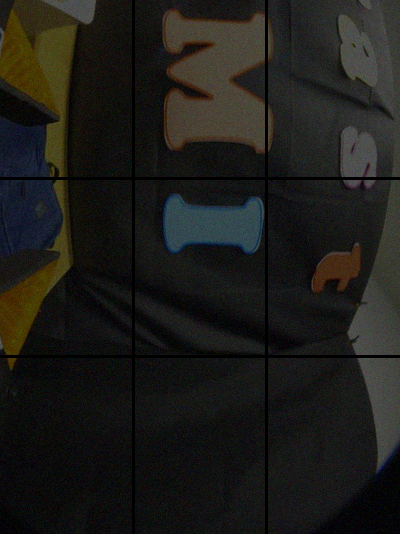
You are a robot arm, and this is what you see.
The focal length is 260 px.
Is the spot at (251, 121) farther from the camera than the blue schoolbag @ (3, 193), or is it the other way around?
the spot at (251, 121)

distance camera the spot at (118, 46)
451 mm

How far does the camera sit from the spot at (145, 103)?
536 mm

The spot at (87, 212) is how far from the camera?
682 mm

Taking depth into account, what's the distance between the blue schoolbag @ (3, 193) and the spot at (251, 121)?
632 mm

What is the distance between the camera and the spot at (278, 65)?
486 mm

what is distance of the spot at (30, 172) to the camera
371 mm

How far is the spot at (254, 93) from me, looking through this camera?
525 mm

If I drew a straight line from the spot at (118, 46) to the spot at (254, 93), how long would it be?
430 mm

